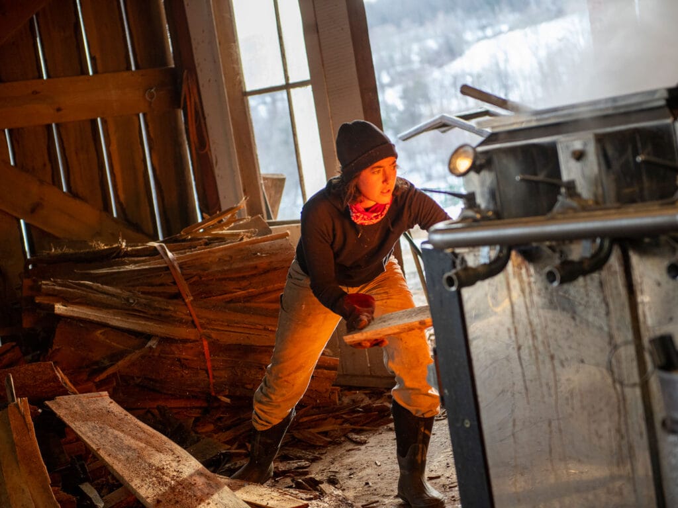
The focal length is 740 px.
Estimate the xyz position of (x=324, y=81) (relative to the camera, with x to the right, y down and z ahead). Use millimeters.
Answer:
(-95, -1145, 4930)

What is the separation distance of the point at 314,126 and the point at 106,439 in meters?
2.56

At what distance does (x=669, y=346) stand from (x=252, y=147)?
3949 millimetres

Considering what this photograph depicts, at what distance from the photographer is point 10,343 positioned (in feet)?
15.3

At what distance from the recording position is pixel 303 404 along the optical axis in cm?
481

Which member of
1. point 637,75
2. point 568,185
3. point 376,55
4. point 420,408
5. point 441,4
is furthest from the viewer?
point 376,55

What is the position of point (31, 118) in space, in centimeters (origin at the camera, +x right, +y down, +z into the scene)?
(-225, -99, 542)

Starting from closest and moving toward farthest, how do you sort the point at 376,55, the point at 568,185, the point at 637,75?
the point at 568,185 < the point at 637,75 < the point at 376,55

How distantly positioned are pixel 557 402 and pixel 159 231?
4.29 metres

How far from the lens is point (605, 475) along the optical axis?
2043 millimetres

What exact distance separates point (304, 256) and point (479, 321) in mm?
1358

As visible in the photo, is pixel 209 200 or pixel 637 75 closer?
pixel 637 75

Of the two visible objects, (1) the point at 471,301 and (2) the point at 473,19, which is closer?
(1) the point at 471,301

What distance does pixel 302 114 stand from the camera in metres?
5.12

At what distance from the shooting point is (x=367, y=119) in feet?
16.0

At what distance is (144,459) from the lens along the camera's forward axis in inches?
129

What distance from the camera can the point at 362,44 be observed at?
15.7 ft

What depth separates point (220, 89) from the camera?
530 cm

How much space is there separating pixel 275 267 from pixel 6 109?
7.74ft

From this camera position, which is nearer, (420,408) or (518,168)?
(518,168)

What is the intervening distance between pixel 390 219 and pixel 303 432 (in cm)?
163

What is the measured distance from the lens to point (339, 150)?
134 inches

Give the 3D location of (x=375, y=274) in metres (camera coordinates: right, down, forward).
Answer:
(0.18, 0.10, 3.69)
